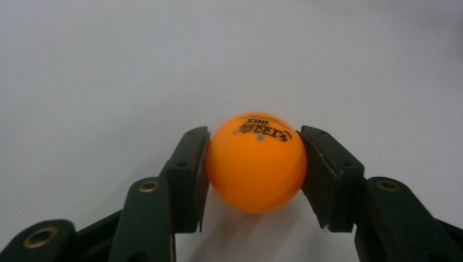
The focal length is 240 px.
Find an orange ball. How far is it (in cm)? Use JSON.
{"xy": [256, 158], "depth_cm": 7.8}
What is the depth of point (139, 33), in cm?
19.9
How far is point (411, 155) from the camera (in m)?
0.14
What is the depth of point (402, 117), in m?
0.16
